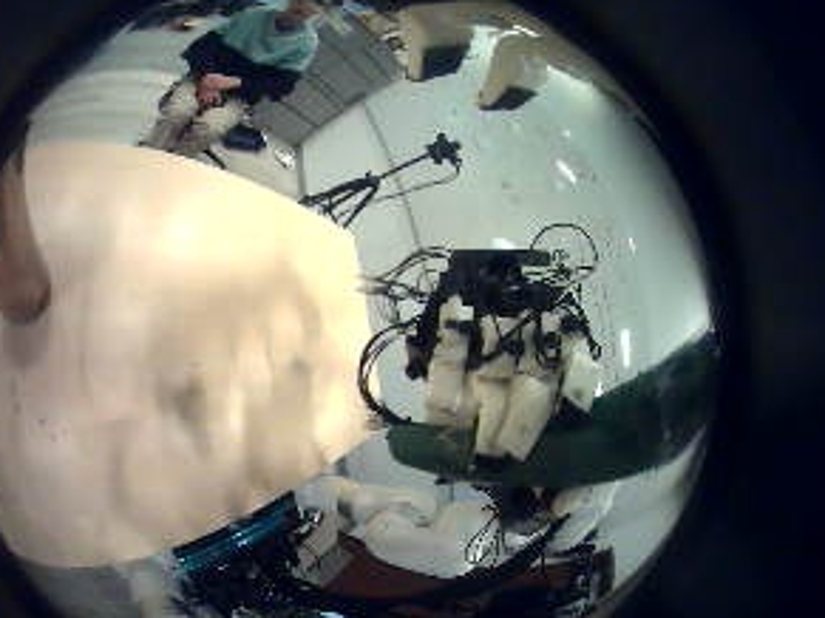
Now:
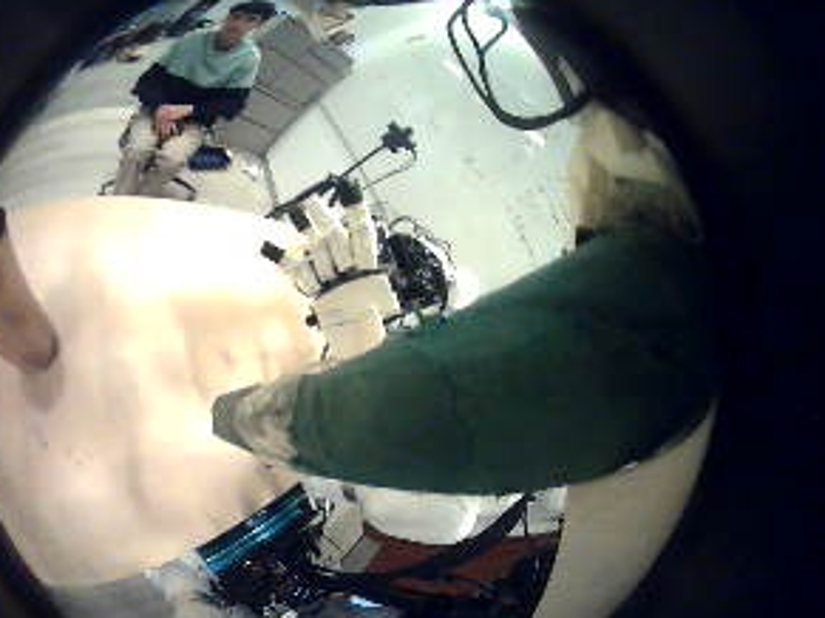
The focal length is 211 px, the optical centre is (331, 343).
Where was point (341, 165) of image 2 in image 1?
[380, 168]
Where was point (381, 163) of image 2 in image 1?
[421, 172]
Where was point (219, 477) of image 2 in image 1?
[207, 474]
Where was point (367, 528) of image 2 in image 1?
[344, 538]
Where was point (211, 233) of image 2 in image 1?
[240, 206]
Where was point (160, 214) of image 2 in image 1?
[191, 175]
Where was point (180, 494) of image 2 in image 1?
[159, 487]
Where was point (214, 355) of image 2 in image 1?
[221, 337]
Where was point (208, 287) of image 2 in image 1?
[227, 262]
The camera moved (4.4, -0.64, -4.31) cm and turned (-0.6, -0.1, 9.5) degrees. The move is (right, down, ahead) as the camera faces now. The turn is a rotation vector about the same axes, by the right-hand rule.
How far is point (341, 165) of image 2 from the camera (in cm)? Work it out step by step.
Same point in image 1: (380, 168)
Lens distortion: too large to triangulate
Estimated depth ≈ 123.3 cm
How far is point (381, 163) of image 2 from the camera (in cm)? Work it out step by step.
Same point in image 1: (421, 172)
Lens distortion: too large to triangulate
Estimated depth ≈ 105.6 cm
